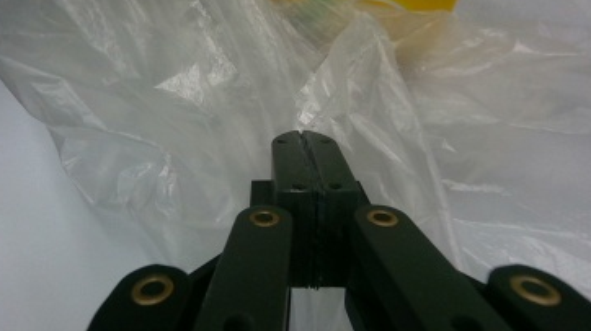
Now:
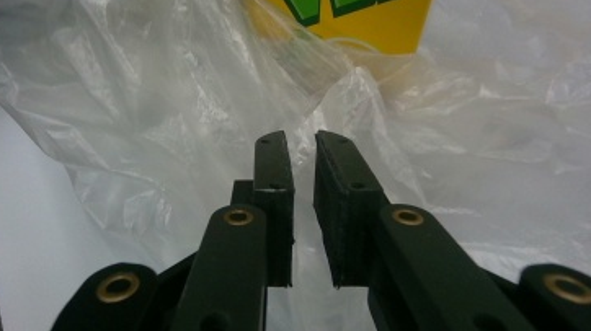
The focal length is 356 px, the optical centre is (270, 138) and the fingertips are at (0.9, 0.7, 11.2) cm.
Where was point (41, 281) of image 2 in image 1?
[24, 268]
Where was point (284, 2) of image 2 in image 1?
out of view
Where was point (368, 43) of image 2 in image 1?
[393, 0]
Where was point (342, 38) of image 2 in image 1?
out of view
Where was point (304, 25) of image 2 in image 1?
out of view
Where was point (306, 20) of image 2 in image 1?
out of view
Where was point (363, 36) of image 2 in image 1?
out of view
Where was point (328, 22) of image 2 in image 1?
out of view
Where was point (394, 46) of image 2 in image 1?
[422, 2]
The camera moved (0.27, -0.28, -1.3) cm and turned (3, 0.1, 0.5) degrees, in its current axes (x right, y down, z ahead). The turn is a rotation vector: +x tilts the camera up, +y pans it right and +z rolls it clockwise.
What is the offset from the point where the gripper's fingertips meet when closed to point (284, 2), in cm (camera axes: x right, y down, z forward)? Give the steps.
In image 1: out of view, so can't triangulate
Depth ≈ 11.2 cm
Right of the camera = (x − centre x) × depth ÷ focal length = (284 − 270) × 11.2 ÷ 356 = 0.4 cm
Down from the camera = (y − centre y) × depth ÷ focal length = (2 − 138) × 11.2 ÷ 356 = -4.3 cm
Offset = (right, down, depth) − fingertips = (0.4, -4.3, 11.2) − (0.9, 0.7, 11.2) = (-0.5, -5.0, 0.0) cm
Would closing now pinch that exact spot? no
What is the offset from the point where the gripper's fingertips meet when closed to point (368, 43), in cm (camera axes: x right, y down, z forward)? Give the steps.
In image 1: (393, 0)
Lens distortion: small
Without the rotation = (393, 0) rotated by (-3, -0.1, -0.5) degrees = (389, 20)
Shift in y = 20 − 43 = -23 px
Pixels from centre = 20 − 138 = -118 px
Depth = (focal length × move down − pixels from centre × move ahead) ÷ shift = (356 × (-0.28) − (-118) × (-1.3)) ÷ (-23) = (-99.68 − 153.4) ÷ (-23) = -253.08 ÷ (-23) = 11.0 cm
Right of the camera = (x − centre x) × depth ÷ focal length = (368 − 270) × 11.0 ÷ 356 = 3.0 cm
Down from the camera = (y − centre y) × depth ÷ focal length = (43 − 138) × 11.0 ÷ 356 = -2.9 cm
Offset = (right, down, depth) − fingertips = (3.0, -2.9, 11.0) − (0.9, 0.7, 11.2) = (2.1, -3.6, -0.2) cm
Would closing now pinch that exact spot? no
